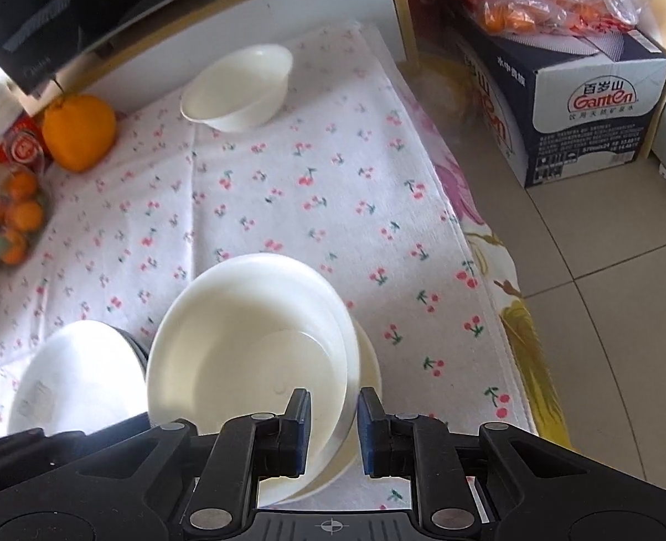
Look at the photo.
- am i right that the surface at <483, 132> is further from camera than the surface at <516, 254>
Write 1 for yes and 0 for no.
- 1
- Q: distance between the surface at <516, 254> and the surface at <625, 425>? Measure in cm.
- Somewhere around 29.9 centimeters.
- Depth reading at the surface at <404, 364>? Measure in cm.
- Depth: 23.2 centimeters.
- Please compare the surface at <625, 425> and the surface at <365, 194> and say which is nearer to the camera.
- The surface at <365, 194> sits closer.
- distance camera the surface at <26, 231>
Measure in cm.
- It's 39.1 centimeters away.
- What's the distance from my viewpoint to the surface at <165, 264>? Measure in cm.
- 32.3 centimeters, roughly.
